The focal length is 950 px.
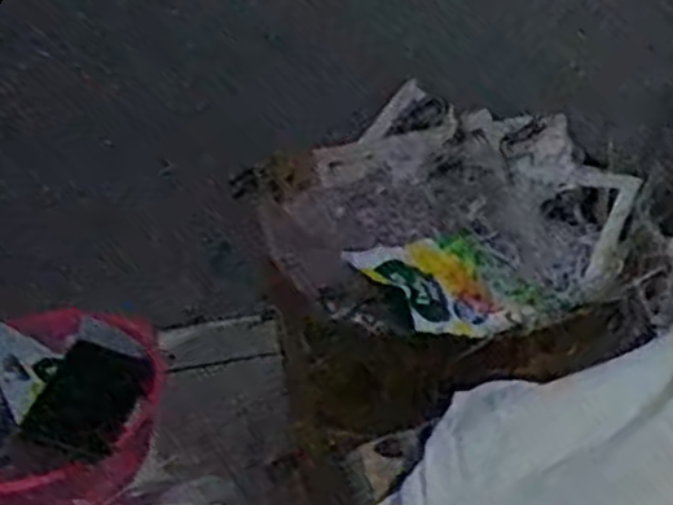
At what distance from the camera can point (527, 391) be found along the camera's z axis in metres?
0.46

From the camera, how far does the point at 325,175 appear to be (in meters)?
0.79

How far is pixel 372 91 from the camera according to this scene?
773 mm

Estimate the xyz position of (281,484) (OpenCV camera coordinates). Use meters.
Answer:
(-0.045, 0.191, 0.779)

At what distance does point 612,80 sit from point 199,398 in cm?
44.9

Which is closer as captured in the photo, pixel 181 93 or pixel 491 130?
pixel 181 93

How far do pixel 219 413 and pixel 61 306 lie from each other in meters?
0.18

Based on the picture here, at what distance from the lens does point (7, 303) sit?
0.83 meters

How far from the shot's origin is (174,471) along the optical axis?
0.79 metres

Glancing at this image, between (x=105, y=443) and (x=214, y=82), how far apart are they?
0.30 m

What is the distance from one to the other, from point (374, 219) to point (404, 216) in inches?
0.96

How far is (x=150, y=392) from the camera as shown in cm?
84.1

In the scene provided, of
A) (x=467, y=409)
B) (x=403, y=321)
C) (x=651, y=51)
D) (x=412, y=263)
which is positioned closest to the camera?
(x=467, y=409)

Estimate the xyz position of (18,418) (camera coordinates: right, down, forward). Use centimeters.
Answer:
(-24.6, 12.9, 74.0)

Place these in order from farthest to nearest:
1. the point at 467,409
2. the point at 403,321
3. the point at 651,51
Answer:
the point at 651,51 > the point at 403,321 > the point at 467,409

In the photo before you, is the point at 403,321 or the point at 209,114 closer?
the point at 403,321

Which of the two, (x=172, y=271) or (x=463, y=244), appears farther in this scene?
(x=172, y=271)

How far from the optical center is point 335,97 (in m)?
0.77

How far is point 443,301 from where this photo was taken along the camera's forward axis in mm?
687

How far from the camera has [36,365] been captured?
0.80m

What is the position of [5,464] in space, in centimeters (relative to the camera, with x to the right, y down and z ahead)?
(-24.8, 15.9, 71.6)

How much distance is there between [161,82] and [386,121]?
0.22 m

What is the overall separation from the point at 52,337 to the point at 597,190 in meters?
0.49
